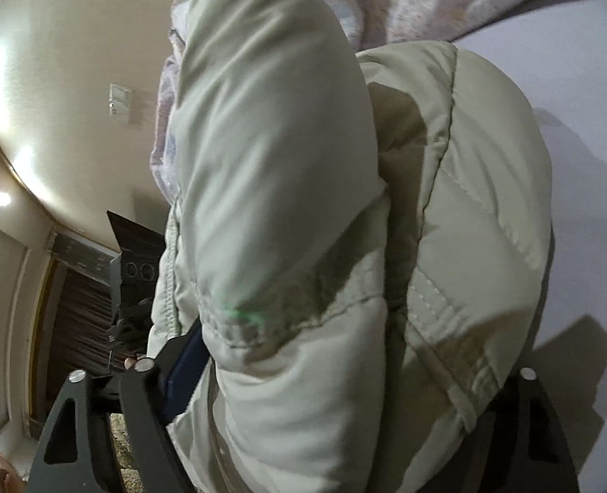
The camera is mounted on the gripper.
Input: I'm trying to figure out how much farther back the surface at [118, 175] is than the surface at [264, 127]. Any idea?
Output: 0.889 meters
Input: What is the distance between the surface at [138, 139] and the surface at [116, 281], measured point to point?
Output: 0.742 meters
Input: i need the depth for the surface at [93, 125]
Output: 0.634 meters
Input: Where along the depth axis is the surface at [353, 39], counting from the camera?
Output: 0.211 meters
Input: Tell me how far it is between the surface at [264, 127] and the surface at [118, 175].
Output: 1.262 meters
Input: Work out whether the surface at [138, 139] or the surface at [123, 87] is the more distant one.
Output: The surface at [138, 139]
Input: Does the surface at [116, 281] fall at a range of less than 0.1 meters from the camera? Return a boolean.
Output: False
